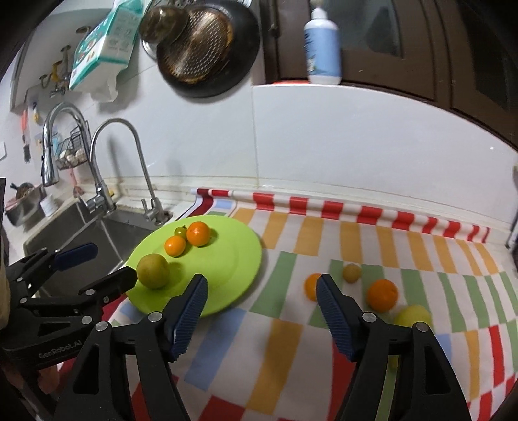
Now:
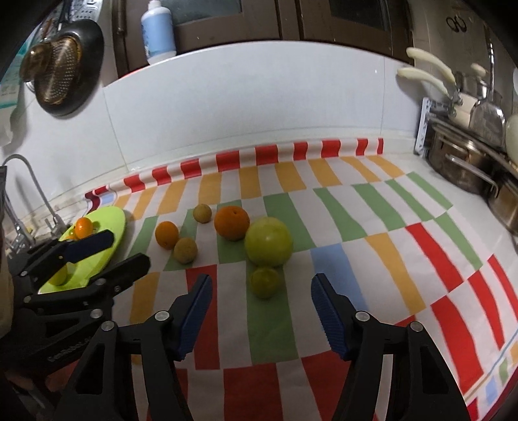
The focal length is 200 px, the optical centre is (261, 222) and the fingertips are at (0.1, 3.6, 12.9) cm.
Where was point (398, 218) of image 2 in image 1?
[486, 317]
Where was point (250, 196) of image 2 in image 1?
[390, 265]
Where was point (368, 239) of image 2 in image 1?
[466, 333]
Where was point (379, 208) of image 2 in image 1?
[477, 304]
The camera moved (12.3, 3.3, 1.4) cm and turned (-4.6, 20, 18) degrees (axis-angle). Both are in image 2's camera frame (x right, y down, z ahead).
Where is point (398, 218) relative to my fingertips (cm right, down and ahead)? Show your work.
In image 1: (486, 317)
Lens distortion: too large to triangulate
Depth ~ 23.4 cm
Right of the camera ~ 19.2 cm
Down from the camera ~ -0.6 cm
Offset = (right, down, depth) - fingertips = (19.2, -0.6, 23.4) - (0.1, 3.6, 12.9) = (19.1, -4.2, 10.5) cm
Between the fingers? no
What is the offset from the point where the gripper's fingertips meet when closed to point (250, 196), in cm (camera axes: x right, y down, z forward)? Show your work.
In image 1: (390, 265)
Lens distortion: too large to triangulate
Depth ~ 30.4 cm
Right of the camera = (x - centre x) * depth / focal length = (250 - 261) * 30.4 / 200 = -1.7 cm
Down from the camera = (y - centre y) * depth / focal length = (196 - 222) * 30.4 / 200 = -4.0 cm
Offset = (right, down, depth) - fingertips = (-1.7, -4.0, 30.4) - (0.1, 3.6, 12.9) = (-1.8, -7.6, 17.5) cm
Between the fingers? no
